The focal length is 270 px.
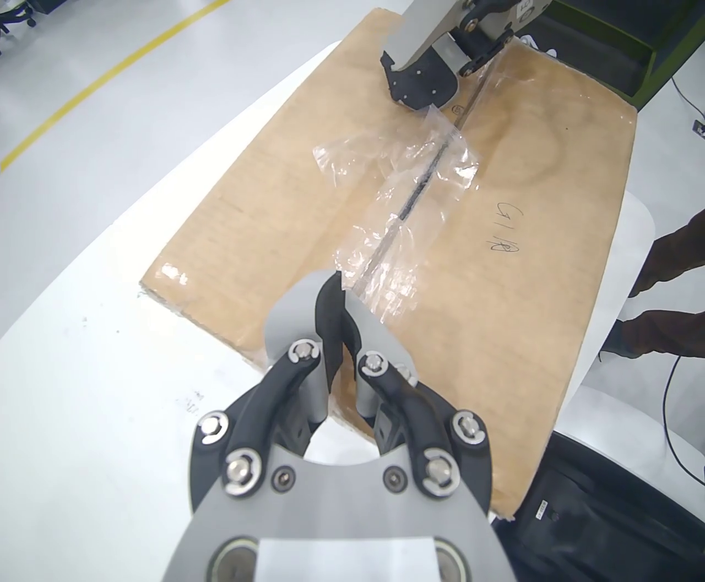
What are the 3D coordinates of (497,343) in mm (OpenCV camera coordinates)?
(82, 26, 138)

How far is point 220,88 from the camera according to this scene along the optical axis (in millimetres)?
1334

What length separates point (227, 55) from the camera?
4.645 feet

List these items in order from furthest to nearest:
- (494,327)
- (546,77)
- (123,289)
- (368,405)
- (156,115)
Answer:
(156,115), (123,289), (546,77), (494,327), (368,405)

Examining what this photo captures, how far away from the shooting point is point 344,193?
6.64 inches

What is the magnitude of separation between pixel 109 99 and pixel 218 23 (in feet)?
2.696

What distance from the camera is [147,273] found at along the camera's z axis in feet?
0.520

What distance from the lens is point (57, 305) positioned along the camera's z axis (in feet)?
1.085

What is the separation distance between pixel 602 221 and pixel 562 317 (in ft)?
0.252

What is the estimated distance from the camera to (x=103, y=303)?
329 mm

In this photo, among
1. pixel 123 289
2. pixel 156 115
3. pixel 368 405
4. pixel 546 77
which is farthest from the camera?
pixel 156 115

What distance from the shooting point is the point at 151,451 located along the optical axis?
0.914ft

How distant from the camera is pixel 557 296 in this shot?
0.476 ft

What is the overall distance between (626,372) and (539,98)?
3.641ft

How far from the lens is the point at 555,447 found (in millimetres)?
544

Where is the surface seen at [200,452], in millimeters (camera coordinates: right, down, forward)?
(-38, 43, 69)

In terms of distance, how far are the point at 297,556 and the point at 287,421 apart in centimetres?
3.5

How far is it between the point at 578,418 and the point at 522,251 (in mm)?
596

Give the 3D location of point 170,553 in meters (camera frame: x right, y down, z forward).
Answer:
(-0.182, 0.273, 0.250)

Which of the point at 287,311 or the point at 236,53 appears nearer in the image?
the point at 287,311

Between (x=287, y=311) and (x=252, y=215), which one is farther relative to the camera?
(x=252, y=215)

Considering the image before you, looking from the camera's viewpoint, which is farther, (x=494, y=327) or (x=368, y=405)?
(x=494, y=327)

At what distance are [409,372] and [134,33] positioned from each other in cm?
266.8
